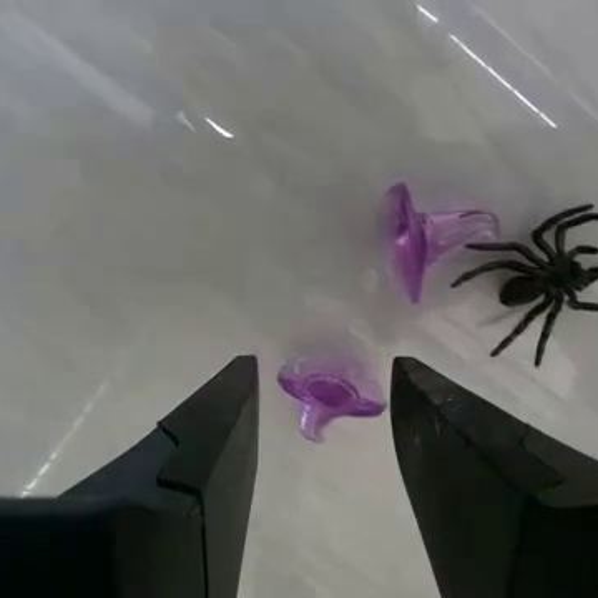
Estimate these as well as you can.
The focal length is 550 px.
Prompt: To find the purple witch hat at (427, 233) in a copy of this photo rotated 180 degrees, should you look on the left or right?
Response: left

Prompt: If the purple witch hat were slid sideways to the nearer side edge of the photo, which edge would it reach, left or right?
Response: right

